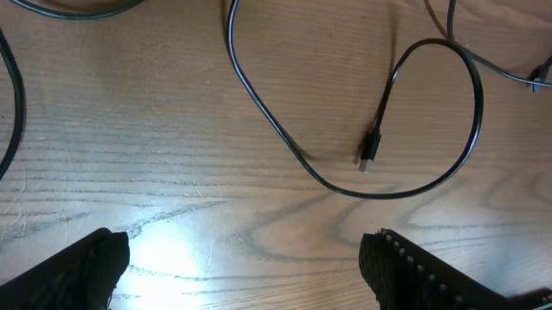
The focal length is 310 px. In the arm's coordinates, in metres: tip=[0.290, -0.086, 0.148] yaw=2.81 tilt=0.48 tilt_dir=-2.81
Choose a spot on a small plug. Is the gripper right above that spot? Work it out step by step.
Small plug: at (373, 137)
Spot straight below the gripper: (166, 147)
Offset right in the picture ≈ 0.199 m
Offset up in the picture ≈ 0.000 m
Picture right, in the arm's axes = (cos(yaw), sin(yaw)) = (cos(2.81), sin(2.81)) = (-0.946, 0.326)
Picture up, in the arm's axes = (-sin(yaw), cos(yaw)) = (-0.326, -0.946)
Move = offset right · picture right + offset up · picture up = 0.199 · (-0.946, 0.326) + 0.000 · (-0.326, -0.946) = (-0.188, 0.065) m
Goal = tip + move = (0.290, -0.086) + (-0.188, 0.065) = (0.102, -0.021) m
Length of the move = √((-0.188)² + 0.065²) = 0.199 m
Lined up (within 0.02 m)? 0.199 ≥ 0.02, so no
